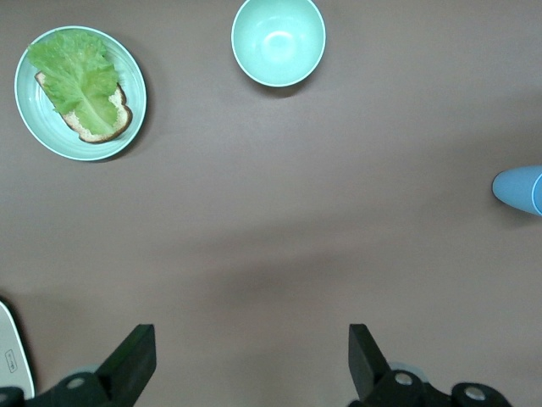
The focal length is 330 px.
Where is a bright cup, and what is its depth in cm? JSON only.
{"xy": [517, 186], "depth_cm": 49.9}
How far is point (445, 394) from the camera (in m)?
0.103
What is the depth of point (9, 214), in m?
0.554
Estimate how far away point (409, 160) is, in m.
0.550
